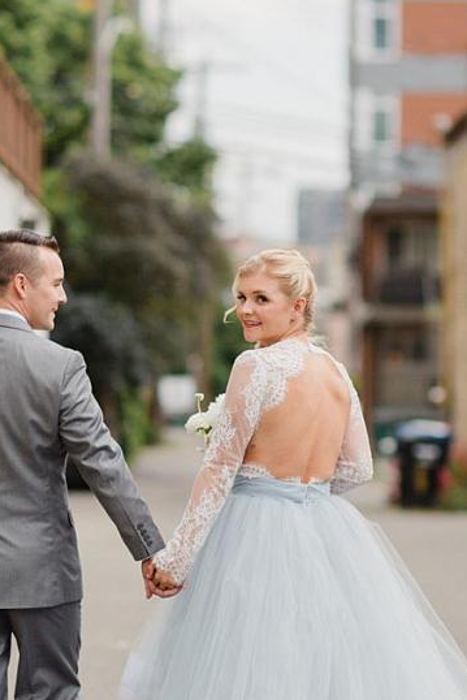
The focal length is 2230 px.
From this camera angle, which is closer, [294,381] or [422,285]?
[294,381]

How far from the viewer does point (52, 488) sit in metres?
6.58

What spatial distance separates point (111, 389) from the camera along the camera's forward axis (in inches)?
1436

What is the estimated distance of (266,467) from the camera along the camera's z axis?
6472 mm

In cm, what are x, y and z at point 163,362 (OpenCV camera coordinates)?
(-117, 21, 3729)

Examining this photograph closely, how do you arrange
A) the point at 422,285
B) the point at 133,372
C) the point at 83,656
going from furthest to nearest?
the point at 422,285 → the point at 133,372 → the point at 83,656

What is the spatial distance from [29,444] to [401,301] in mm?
52796

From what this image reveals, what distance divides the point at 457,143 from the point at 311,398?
34722mm

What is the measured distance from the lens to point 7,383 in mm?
6483

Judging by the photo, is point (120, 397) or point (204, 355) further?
point (204, 355)

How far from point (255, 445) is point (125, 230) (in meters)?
30.9

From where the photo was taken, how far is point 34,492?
6.52 metres

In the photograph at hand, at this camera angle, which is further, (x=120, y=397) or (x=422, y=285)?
(x=422, y=285)

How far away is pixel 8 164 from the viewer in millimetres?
22558

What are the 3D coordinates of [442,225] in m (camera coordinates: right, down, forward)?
(4.19, -2.48, 44.64)

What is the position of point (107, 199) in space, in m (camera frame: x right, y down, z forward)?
(-2.09, -2.49, 36.99)

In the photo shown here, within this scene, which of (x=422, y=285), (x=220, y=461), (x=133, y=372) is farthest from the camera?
(x=422, y=285)

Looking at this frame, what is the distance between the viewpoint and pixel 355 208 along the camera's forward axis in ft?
172

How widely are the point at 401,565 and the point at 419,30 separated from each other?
5741 centimetres

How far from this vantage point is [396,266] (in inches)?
2380

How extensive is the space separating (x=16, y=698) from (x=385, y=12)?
57517mm

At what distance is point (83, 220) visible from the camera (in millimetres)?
37394

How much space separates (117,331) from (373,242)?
2548cm
